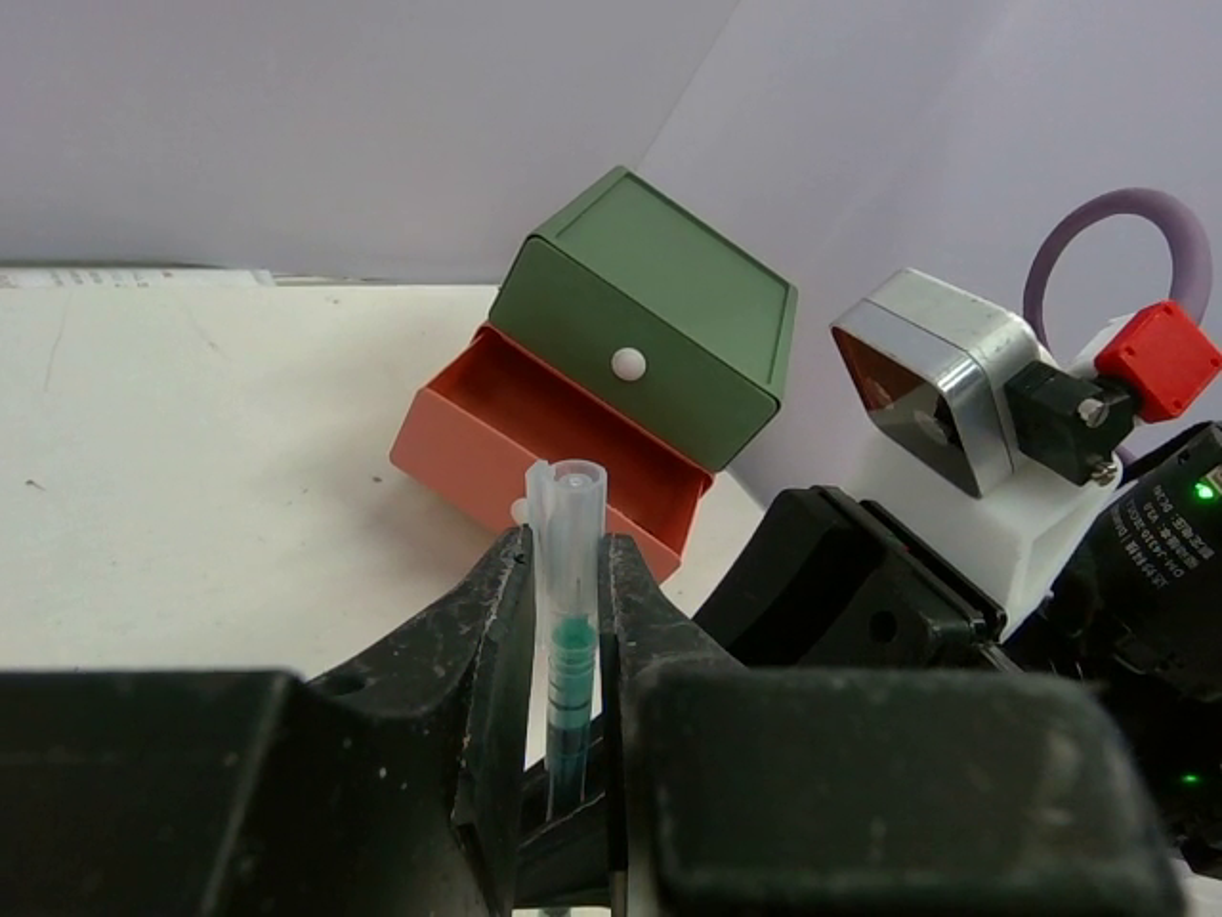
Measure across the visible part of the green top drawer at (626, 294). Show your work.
Physical size ≈ 17.9 cm
Edges: (537, 232), (779, 400)
Apparent size = √((779 - 537)² + (400 - 232)²) = 295 px
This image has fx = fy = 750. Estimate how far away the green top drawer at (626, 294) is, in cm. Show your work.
Distance from the camera = focal length · physical size / apparent size = 750 · 17.9 / 295 = 45.5 cm
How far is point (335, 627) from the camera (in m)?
0.458
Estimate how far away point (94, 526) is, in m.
0.423
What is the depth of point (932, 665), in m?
0.154
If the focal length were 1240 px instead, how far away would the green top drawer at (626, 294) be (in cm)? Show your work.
Distance from the camera = focal length · physical size / apparent size = 1240 · 17.9 / 295 = 75.2 cm
